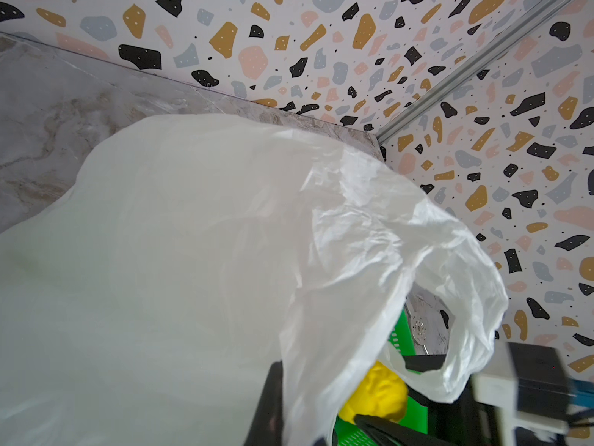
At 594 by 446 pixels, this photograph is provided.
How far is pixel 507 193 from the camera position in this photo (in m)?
0.637

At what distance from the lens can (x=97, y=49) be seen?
0.360 metres

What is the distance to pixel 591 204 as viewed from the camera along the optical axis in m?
0.543

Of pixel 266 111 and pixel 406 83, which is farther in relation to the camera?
pixel 406 83

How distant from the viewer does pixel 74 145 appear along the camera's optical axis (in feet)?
0.971

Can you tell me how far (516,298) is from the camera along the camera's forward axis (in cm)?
63.7

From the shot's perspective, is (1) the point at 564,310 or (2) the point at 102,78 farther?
(1) the point at 564,310

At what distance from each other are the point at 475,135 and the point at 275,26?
0.555 meters

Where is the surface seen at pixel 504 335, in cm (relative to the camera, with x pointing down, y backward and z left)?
(26.9, -65.7, -52.9)

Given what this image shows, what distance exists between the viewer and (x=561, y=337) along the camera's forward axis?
0.582m

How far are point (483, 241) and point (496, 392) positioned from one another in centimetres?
62.6

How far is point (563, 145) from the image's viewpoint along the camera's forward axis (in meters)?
0.566

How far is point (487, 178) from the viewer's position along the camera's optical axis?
66.1 centimetres

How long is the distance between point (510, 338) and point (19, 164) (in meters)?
0.971

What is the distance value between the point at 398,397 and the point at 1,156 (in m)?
0.440

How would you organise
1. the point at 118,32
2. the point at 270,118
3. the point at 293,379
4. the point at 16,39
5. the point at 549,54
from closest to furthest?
1. the point at 293,379
2. the point at 16,39
3. the point at 118,32
4. the point at 270,118
5. the point at 549,54

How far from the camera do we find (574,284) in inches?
22.29

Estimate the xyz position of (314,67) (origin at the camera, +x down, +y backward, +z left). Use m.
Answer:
(-0.285, -0.518, -0.033)

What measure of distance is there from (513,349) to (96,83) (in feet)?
1.672

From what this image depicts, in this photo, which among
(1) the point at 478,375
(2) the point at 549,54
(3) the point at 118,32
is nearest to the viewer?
(1) the point at 478,375

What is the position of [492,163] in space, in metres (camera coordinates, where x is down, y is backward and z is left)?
(-0.136, -0.651, -0.480)

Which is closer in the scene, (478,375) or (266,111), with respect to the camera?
(478,375)

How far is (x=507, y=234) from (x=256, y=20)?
2.296 feet
